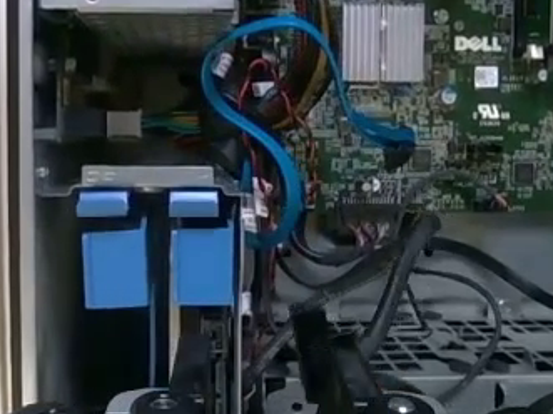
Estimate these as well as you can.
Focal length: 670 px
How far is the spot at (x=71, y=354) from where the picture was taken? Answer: about 28.2 cm
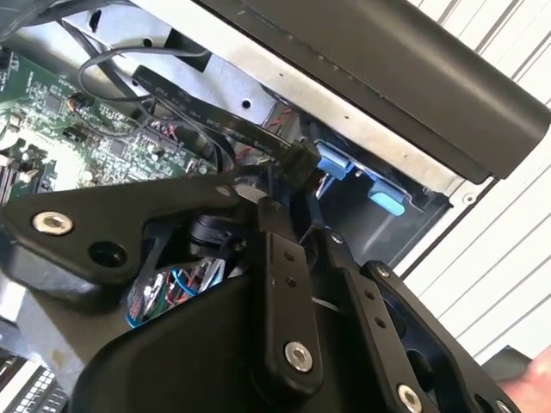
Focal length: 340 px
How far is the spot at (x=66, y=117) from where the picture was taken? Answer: about 28.1 cm
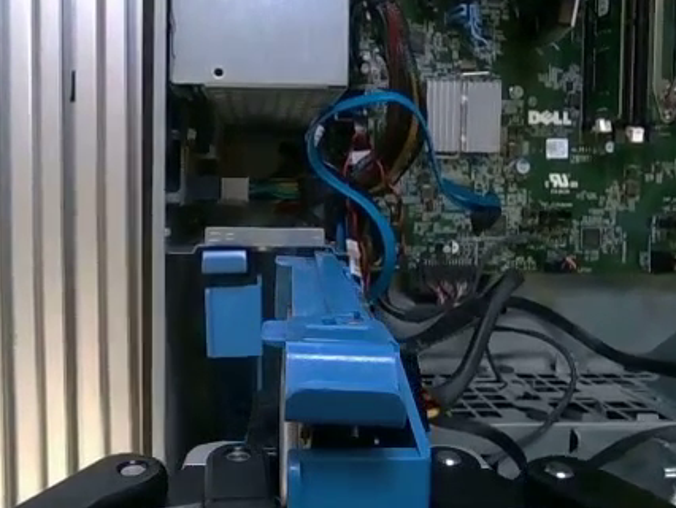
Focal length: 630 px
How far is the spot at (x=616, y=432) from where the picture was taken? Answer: about 31.5 cm
